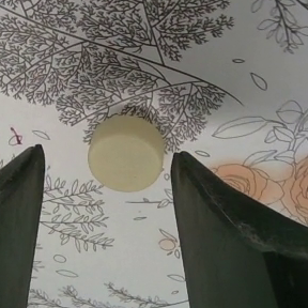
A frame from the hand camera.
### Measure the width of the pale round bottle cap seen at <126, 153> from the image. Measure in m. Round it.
0.03 m

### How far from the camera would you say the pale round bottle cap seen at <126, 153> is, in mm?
160 mm

